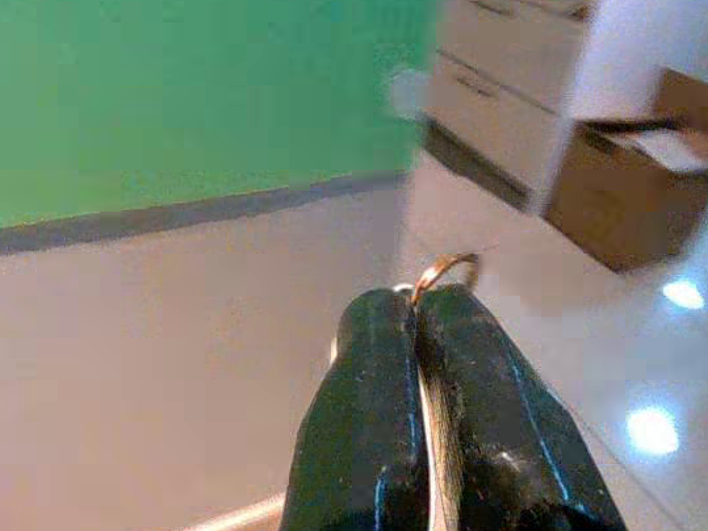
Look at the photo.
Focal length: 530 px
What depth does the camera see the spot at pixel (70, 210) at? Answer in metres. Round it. ~0.44 m
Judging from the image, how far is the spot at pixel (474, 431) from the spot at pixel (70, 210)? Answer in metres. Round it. ~0.45 m
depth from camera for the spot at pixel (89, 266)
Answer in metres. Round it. ~0.47 m
